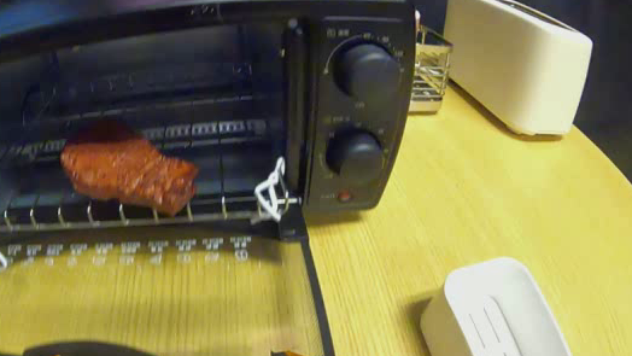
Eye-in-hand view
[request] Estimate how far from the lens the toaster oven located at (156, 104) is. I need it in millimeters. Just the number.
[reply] 365
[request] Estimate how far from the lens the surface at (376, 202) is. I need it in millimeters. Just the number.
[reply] 298
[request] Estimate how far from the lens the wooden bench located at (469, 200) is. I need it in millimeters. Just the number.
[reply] 352
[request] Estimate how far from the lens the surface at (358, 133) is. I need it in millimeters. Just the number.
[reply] 251
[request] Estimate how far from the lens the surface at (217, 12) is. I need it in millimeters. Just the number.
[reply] 184
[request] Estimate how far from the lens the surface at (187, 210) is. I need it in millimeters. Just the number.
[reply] 253
